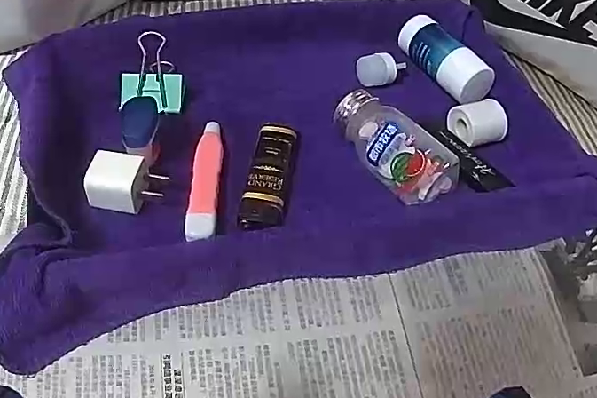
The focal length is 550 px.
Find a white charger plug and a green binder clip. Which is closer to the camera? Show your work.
White charger plug: at (116, 179), depth ≈ 28.4 cm
Green binder clip: at (153, 84), depth ≈ 34.4 cm
Compare the depths: 28.4 < 34.4
Answer: white charger plug
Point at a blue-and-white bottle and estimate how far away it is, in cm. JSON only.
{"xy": [445, 53], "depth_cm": 35.8}
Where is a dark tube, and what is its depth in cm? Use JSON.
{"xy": [268, 176], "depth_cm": 30.7}
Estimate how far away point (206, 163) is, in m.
0.31
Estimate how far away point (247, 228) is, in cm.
29.6
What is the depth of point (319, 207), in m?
0.31
